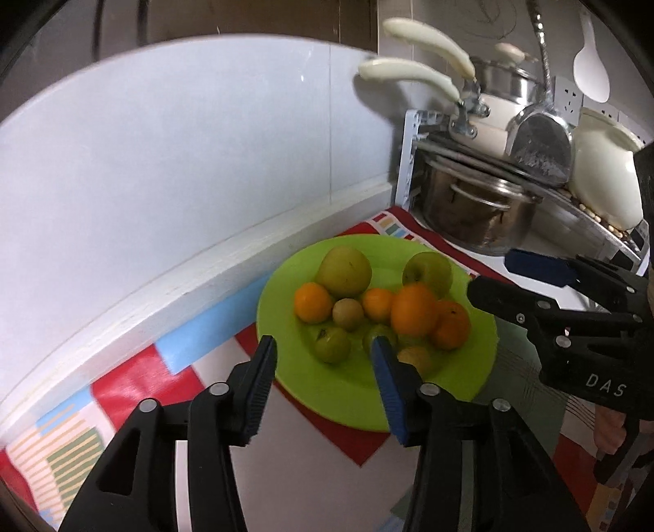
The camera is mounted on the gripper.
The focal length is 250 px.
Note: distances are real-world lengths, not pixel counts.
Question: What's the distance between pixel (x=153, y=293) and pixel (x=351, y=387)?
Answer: 18.3 centimetres

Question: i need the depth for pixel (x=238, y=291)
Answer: 23.8 centimetres

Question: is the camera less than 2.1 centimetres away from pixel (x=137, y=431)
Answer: no

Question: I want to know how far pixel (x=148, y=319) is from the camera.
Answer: 17.7 centimetres

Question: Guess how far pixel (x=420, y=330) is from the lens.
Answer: 17.5 centimetres

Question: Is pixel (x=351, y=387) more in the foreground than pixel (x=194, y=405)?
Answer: no

